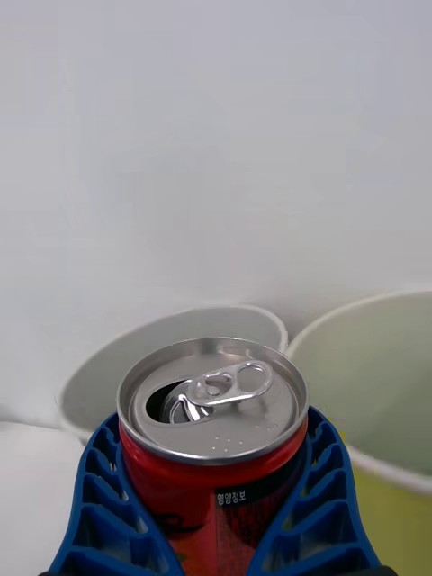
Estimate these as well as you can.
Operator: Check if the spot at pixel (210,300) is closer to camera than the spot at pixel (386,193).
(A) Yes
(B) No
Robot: B
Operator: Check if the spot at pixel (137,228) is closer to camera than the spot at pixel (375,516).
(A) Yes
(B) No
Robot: B
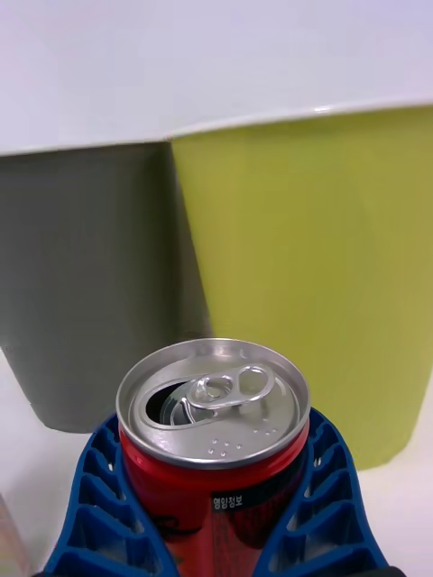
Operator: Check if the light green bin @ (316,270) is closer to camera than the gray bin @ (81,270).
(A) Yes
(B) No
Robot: A
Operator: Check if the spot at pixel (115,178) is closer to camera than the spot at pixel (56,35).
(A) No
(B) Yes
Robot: B
